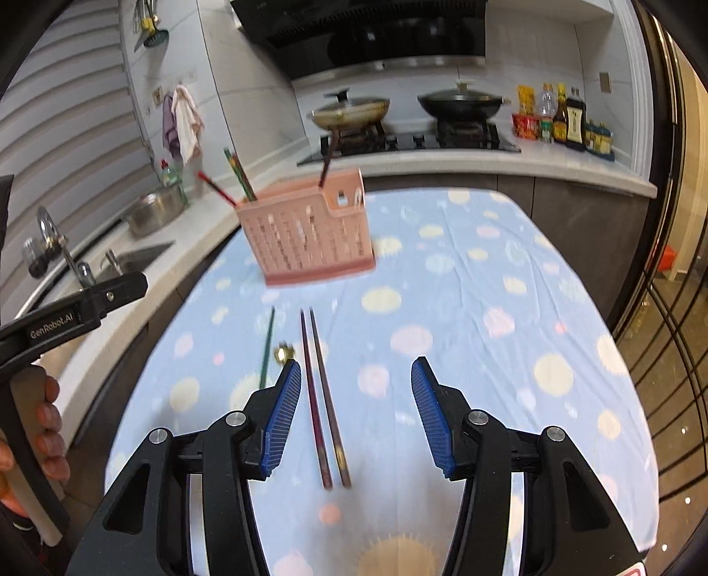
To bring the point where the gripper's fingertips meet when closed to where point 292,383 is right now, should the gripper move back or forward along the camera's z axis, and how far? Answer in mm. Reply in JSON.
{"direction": "back", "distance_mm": 25}

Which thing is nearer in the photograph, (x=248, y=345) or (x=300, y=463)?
(x=300, y=463)

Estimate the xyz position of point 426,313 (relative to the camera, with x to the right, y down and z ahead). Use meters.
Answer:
(0.088, 0.019, 0.334)

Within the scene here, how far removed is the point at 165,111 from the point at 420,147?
3.035 ft

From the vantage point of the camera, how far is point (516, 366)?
0.822 feet

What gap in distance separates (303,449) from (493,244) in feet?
1.36

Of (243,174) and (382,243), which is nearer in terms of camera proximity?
(243,174)

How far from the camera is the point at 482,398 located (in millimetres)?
234

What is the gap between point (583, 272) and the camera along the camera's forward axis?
0.74m

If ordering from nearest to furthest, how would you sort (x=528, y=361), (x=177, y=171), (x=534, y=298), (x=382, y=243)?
(x=528, y=361)
(x=534, y=298)
(x=382, y=243)
(x=177, y=171)

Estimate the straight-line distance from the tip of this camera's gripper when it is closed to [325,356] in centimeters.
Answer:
19.1

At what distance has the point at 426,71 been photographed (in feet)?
2.89

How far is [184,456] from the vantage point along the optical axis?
0.199ft

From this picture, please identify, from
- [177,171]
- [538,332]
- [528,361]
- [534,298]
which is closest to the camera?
[528,361]

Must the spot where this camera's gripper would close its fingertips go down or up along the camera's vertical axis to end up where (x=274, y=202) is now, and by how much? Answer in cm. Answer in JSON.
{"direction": "up", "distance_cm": 16.3}

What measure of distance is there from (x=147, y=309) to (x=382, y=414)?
45.7 centimetres

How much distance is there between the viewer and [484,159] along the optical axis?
62.0cm

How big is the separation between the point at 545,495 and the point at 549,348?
0.893ft

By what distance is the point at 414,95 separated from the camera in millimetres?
977

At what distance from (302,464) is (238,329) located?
0.22 meters

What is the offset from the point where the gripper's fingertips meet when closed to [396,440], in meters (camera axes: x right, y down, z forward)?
(0.036, 0.093, 0.095)

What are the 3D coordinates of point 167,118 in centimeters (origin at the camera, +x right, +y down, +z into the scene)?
(-68.0, -64.5, 65.4)

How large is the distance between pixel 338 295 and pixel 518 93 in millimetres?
1260

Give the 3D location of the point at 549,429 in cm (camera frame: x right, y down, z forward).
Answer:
(6.1, 4.1, 6.3)

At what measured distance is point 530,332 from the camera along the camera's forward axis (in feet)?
0.91

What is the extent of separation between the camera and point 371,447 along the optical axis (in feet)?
0.73
